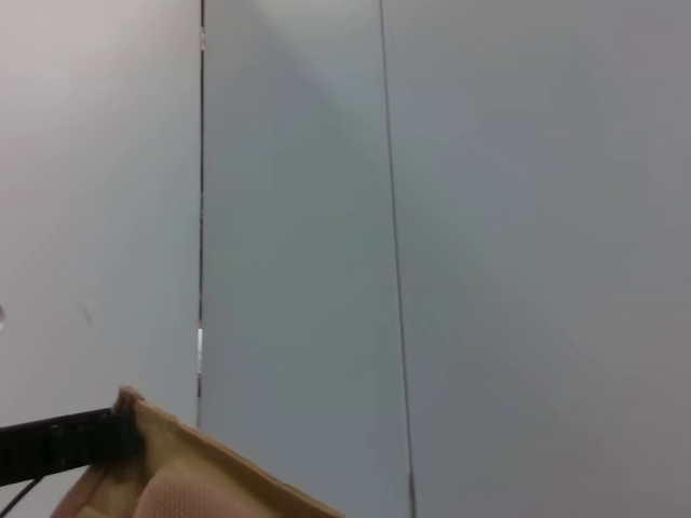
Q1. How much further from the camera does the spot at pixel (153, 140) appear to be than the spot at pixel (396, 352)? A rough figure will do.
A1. Roughly 317 millimetres.

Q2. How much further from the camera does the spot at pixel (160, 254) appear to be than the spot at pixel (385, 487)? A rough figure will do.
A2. Roughly 311 millimetres.

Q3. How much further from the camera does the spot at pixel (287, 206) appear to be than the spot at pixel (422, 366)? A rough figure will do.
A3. Roughly 215 millimetres.

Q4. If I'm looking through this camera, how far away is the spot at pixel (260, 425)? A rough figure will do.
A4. Roughly 816 millimetres.

